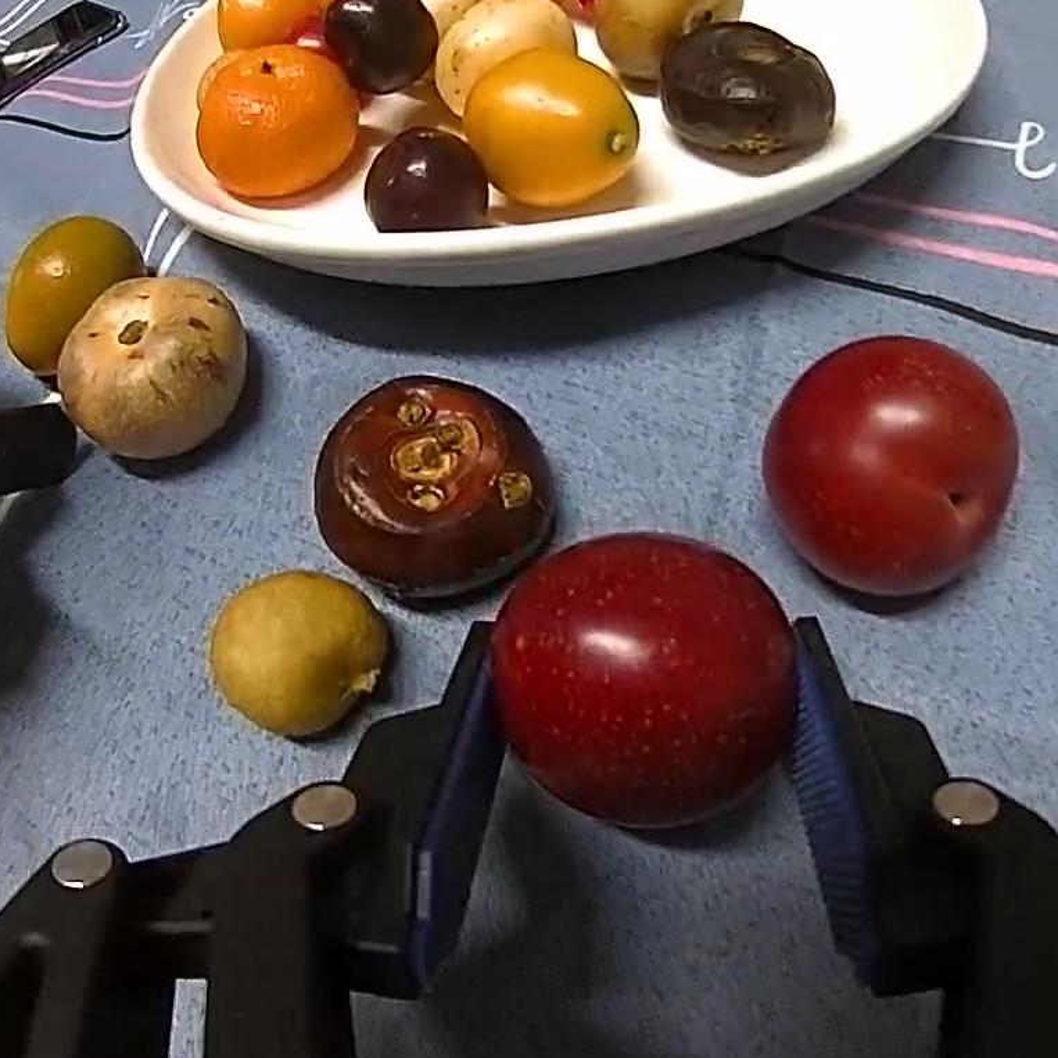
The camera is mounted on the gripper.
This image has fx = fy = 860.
the red fruit at (641, 659) grasp width (centimeters): 3.7
farther from camera (the red fruit at (641, 659) vs the tan round fruit at (155, 358)): tan round fruit
